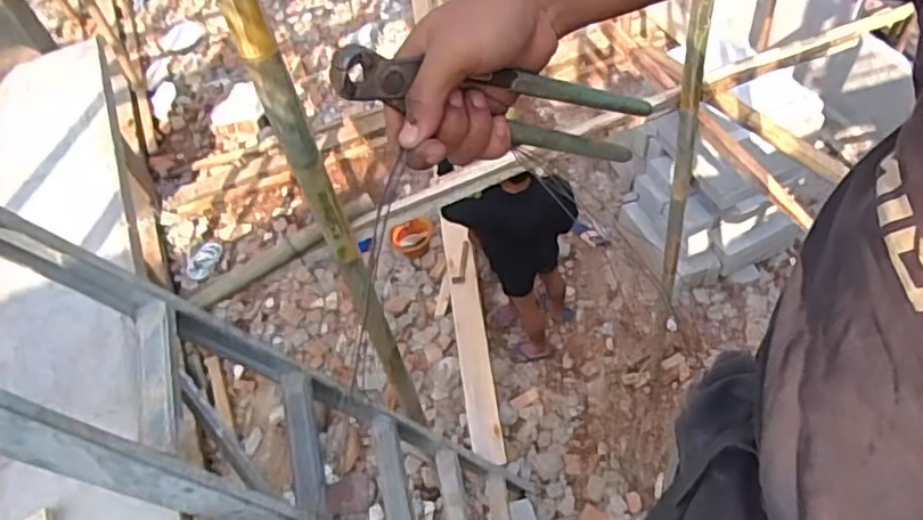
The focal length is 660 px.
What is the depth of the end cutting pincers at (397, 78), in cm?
39.2
